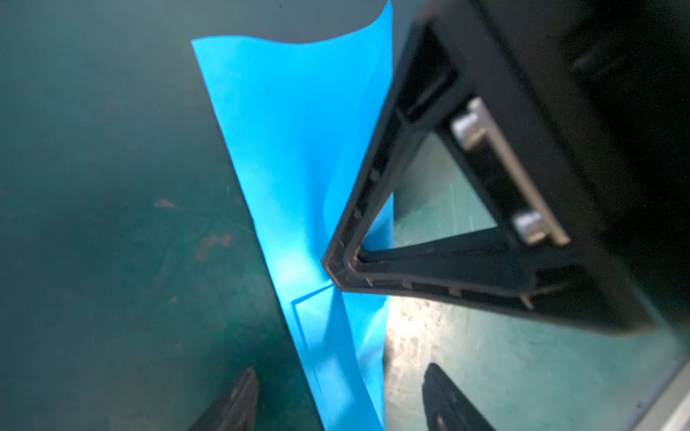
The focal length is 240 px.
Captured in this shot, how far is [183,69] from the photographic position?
98 mm

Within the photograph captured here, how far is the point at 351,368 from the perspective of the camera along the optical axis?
0.105 m

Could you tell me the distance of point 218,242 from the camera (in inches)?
3.80

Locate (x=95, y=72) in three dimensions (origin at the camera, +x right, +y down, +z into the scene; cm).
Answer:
(-9.1, -5.4, 9.0)

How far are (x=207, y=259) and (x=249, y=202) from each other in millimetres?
27

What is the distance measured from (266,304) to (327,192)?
0.167ft

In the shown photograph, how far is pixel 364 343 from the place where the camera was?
0.106 meters

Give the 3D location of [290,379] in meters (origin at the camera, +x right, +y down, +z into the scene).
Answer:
(-0.021, 0.059, 0.099)

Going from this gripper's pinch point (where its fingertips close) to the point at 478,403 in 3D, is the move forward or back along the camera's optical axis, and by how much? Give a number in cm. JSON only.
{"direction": "forward", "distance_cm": 2.6}

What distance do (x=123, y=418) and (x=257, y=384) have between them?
0.047m

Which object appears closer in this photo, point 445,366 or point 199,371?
point 199,371

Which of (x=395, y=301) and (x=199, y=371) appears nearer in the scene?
(x=199, y=371)

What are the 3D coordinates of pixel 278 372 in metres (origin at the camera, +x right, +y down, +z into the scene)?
(-0.025, 0.056, 0.098)

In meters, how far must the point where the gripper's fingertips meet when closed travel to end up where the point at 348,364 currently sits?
0.012

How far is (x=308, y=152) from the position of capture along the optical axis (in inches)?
4.21

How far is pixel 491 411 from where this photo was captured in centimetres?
12.2

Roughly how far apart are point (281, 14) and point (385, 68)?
53 millimetres

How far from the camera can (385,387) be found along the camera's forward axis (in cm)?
10.9

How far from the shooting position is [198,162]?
0.317 ft

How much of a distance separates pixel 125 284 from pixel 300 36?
0.120m

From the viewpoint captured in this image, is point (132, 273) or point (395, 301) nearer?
point (132, 273)

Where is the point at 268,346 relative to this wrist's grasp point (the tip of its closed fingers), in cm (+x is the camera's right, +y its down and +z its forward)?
(-2.8, -0.5, 0.4)

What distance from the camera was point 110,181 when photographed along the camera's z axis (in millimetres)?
89

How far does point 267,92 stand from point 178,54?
36 mm

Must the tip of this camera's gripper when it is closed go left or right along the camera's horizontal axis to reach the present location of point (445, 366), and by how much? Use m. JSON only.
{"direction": "right", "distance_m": 0.052}
